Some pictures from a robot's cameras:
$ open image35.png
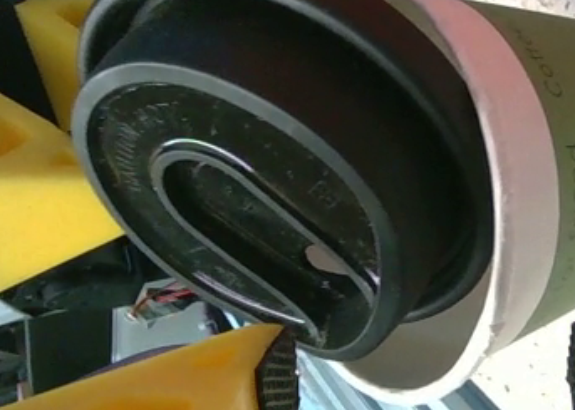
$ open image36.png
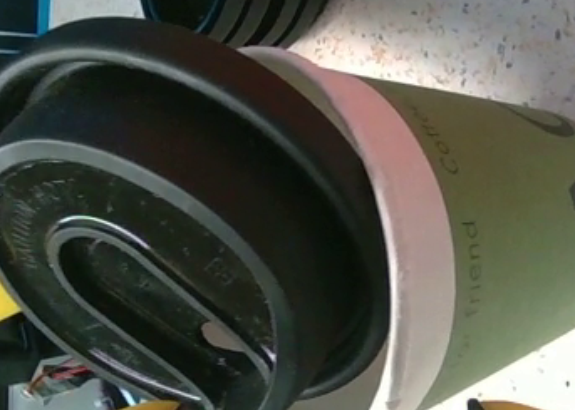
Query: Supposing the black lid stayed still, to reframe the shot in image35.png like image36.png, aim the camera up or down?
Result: Up
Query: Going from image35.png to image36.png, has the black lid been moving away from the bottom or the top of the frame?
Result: The top
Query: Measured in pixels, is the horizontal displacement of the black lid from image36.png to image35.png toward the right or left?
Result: Right
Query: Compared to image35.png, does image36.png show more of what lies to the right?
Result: Yes
